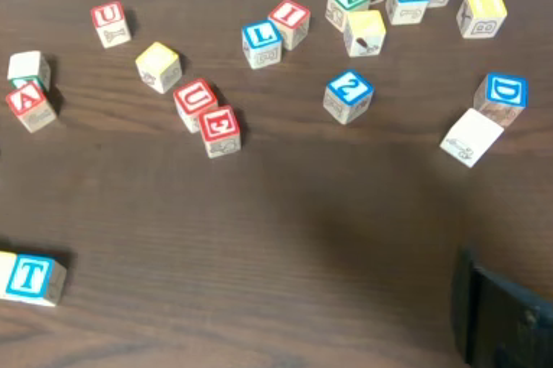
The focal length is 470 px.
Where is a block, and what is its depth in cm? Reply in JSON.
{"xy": [350, 90], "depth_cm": 40.4}
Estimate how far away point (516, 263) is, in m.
0.35
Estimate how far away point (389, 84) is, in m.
0.44
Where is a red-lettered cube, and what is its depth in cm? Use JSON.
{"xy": [195, 98], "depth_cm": 41.3}
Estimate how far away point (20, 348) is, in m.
0.35
